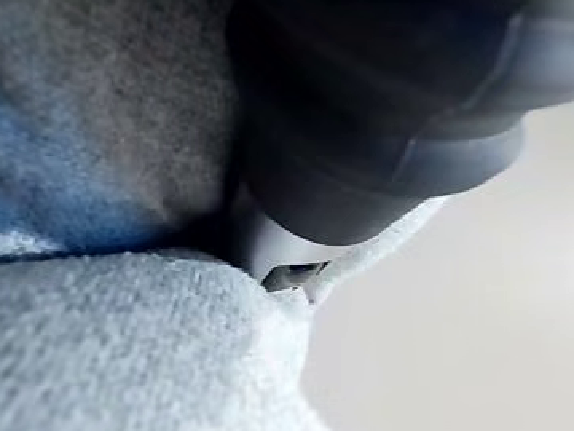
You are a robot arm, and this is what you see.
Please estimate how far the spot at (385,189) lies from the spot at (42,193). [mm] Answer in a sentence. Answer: Between the spot at (385,189) and the spot at (42,193), the distance is 49 millimeters.
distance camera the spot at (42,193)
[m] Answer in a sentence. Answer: The spot at (42,193) appears at a camera distance of 0.066 meters.
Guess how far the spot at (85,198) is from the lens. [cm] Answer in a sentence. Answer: The spot at (85,198) lies at roughly 6.7 centimeters from the camera.
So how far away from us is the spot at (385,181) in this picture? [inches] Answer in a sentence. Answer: The spot at (385,181) appears at a camera distance of 2.8 inches.
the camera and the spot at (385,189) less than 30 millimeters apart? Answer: No
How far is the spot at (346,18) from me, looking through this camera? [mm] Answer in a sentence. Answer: The spot at (346,18) appears at a camera distance of 59 millimeters.
